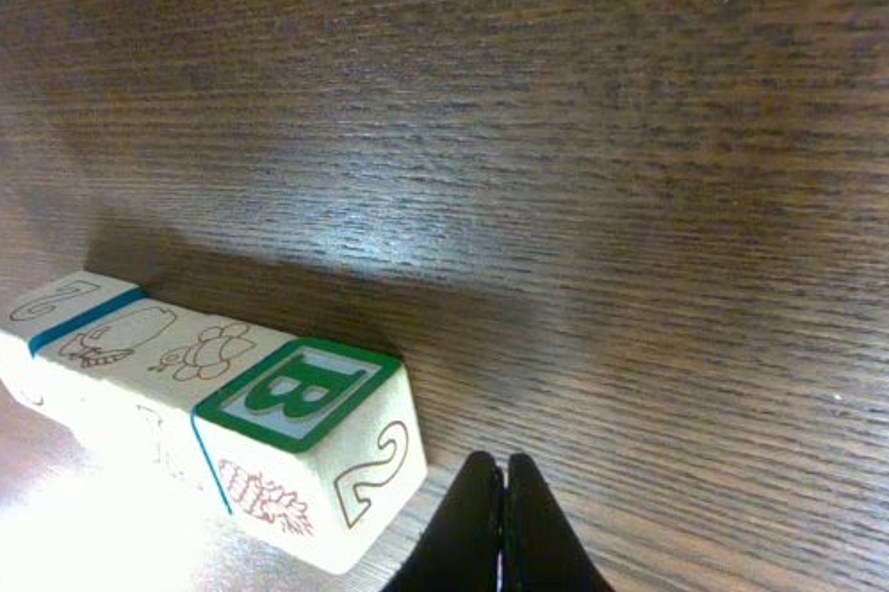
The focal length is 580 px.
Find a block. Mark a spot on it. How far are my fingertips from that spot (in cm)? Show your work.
Where the fingertips would meet: pixel (496, 481), depth ≈ 9.5 cm
Block: pixel (307, 425), depth ≈ 10.3 cm
Forward = object depth - fingertip depth = 10.3 - 9.5 = 0.8 cm
Right of the fingertips ≈ -3.4 cm
Down from the fingertips ≈ -0.7 cm
Distance = √(forward² + right² + down²) = √(0.8² + (-3.4)² + (-0.7)²) = 3.6 cm
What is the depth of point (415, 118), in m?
0.09
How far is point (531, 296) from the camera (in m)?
0.10
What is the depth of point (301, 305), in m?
0.13
